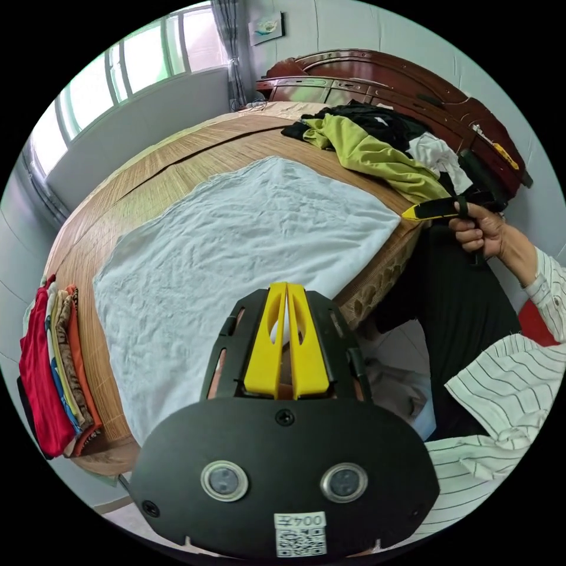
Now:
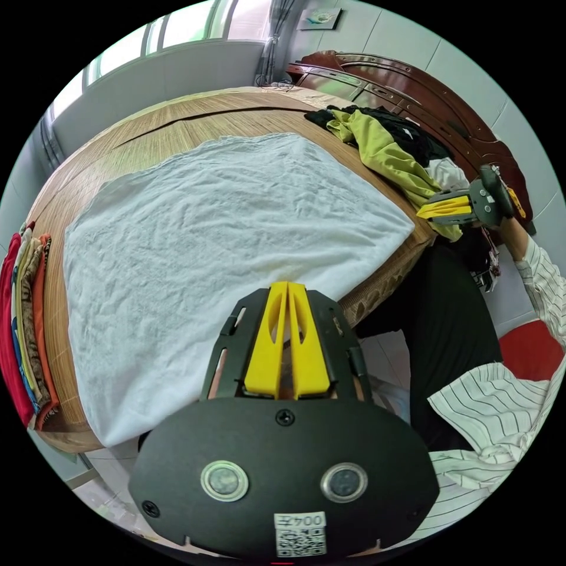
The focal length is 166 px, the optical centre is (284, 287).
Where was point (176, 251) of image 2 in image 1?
[191, 286]
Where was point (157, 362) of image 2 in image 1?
[187, 375]
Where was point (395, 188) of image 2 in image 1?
[377, 181]
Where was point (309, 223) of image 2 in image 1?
[295, 241]
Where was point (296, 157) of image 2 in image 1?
[277, 181]
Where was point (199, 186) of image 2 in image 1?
[200, 228]
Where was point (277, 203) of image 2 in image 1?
[266, 229]
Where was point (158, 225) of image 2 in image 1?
[174, 267]
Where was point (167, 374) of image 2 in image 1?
[196, 383]
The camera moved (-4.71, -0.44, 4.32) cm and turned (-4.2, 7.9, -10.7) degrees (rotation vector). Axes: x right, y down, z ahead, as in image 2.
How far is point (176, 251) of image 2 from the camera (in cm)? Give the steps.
Match in image 1: (191, 286)
Lens distortion: too large to triangulate
Estimated depth: about 21.9 cm
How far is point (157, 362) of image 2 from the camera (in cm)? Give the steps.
Match in image 1: (187, 375)
Lens distortion: too large to triangulate
Estimated depth: about 16.6 cm
